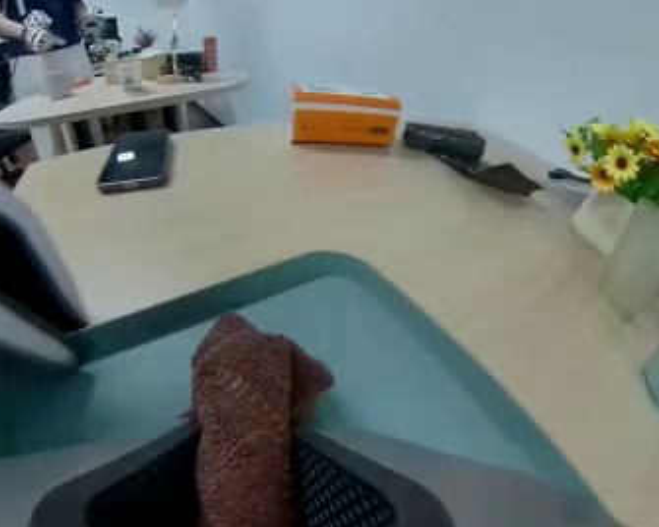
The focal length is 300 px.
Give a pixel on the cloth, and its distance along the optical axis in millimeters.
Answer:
(248, 427), 82 millimeters

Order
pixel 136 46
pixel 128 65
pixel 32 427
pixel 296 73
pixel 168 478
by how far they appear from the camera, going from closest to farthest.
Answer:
pixel 168 478
pixel 32 427
pixel 128 65
pixel 296 73
pixel 136 46

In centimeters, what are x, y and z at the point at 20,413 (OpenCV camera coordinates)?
(-14.9, 7.8, 8.5)

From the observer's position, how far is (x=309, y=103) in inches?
14.69

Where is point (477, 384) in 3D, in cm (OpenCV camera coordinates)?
(8.4, 6.5, 15.7)

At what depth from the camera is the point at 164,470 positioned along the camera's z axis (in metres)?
0.062

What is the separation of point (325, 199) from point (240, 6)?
2.209m

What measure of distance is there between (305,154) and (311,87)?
4.07 inches

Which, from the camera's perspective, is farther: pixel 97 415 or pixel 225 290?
pixel 225 290

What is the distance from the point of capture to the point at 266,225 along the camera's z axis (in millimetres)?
246

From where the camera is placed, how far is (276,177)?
31.8cm

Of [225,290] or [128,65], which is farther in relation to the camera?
[128,65]

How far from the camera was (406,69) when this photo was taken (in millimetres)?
897

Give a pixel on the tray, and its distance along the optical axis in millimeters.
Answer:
(410, 370), 164 millimeters

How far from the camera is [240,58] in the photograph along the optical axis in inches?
71.74

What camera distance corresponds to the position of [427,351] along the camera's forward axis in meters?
0.176

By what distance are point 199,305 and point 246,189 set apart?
0.545 ft

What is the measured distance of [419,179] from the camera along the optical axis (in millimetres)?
378

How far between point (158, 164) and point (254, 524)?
1.112 ft
